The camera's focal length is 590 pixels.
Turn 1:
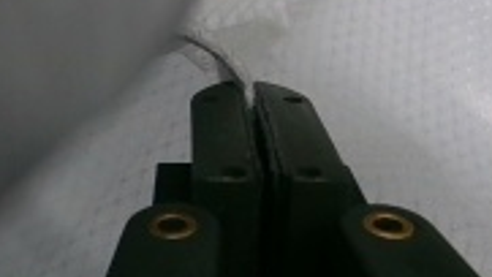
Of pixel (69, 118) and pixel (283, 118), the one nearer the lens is pixel (283, 118).
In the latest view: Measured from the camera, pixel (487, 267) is 21 centimetres away.
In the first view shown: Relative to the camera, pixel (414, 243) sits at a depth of 7 centimetres.
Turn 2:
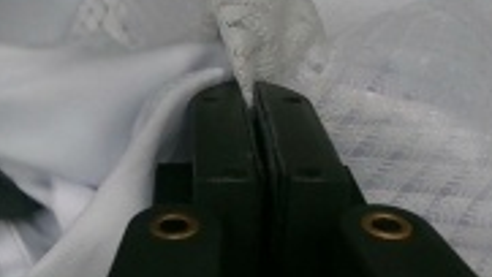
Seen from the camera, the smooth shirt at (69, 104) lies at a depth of 12 centimetres.
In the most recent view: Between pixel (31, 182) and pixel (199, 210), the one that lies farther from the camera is pixel (31, 182).
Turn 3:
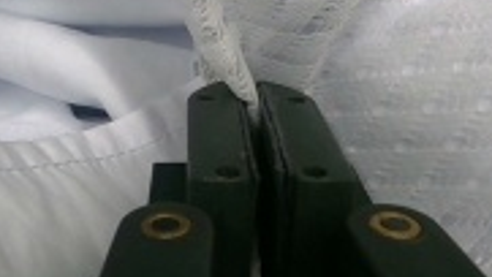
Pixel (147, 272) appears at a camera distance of 6 centimetres.
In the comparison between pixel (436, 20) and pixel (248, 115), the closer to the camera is pixel (248, 115).
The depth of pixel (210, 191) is 8 centimetres.
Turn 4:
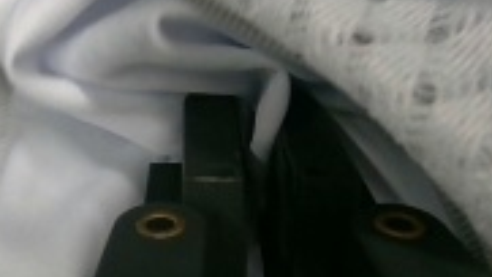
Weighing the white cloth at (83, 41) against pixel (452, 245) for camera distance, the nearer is pixel (452, 245).
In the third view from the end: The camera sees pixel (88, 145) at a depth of 12 centimetres.
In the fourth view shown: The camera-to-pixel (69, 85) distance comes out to 10 centimetres.
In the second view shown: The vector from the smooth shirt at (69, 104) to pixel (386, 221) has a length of 7 centimetres.
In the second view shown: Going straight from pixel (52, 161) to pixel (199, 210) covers 6 centimetres.
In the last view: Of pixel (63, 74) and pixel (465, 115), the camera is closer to pixel (465, 115).
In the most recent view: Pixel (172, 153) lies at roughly 10 centimetres from the camera.
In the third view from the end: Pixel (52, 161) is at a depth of 12 centimetres.
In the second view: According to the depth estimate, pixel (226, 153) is 8 centimetres from the camera.
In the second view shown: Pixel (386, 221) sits 7 centimetres from the camera.
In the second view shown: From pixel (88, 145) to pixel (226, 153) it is 5 centimetres.
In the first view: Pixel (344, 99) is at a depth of 23 centimetres.
